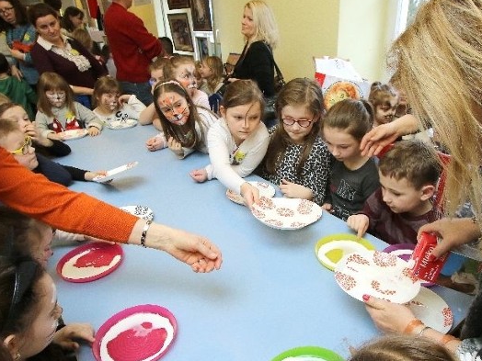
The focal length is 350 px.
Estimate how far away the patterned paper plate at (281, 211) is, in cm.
152.9
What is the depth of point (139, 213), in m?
1.621
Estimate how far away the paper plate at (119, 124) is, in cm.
306.7
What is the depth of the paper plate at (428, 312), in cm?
105.4
